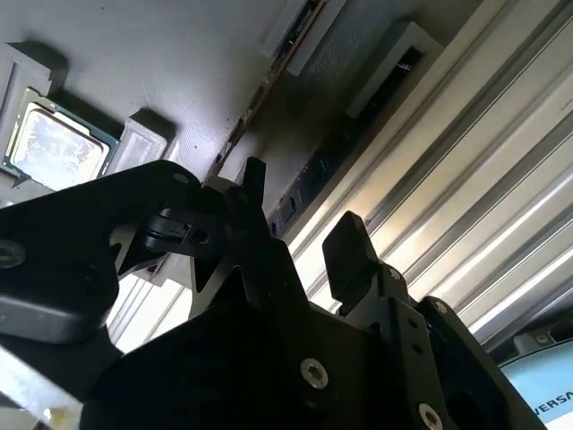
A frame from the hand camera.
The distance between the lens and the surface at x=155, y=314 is 20.7 cm.
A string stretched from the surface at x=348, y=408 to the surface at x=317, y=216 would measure 11.7 cm.
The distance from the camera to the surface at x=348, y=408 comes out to 6.5 cm.
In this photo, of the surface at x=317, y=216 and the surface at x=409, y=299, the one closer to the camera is the surface at x=409, y=299.
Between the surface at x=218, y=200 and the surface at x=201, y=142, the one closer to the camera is the surface at x=218, y=200.
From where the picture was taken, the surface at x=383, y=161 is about 16.4 cm away.
